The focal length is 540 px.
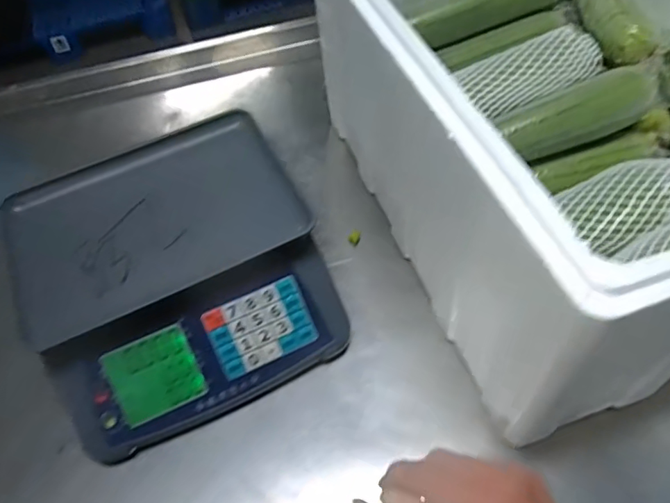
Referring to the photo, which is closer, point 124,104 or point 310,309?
point 310,309

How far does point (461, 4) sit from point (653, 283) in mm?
474

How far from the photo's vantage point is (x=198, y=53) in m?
1.050

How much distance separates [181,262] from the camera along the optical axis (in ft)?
1.950

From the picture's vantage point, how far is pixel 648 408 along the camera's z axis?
0.608 metres

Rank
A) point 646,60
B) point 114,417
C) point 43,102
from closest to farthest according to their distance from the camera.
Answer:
point 114,417, point 646,60, point 43,102

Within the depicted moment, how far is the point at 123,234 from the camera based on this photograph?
24.75 inches

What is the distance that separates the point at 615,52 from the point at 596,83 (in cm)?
8.8

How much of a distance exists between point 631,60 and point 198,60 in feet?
2.493

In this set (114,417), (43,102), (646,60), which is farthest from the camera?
(43,102)

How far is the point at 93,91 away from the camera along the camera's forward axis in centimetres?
99.0

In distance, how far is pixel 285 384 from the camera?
63.5 centimetres

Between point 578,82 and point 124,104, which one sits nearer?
point 578,82

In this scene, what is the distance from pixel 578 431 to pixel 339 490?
0.894 ft

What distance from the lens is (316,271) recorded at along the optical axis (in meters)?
0.634

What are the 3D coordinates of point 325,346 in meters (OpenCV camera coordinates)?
(-0.011, 0.112, 0.633)

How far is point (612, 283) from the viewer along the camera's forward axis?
13.65 inches

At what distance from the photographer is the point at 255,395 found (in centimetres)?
62.0

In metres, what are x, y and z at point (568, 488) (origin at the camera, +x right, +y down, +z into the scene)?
(0.243, 0.247, 0.557)

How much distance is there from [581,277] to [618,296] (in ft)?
0.084

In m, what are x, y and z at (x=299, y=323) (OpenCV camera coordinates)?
(-0.042, 0.084, 0.624)

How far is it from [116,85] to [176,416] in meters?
0.687
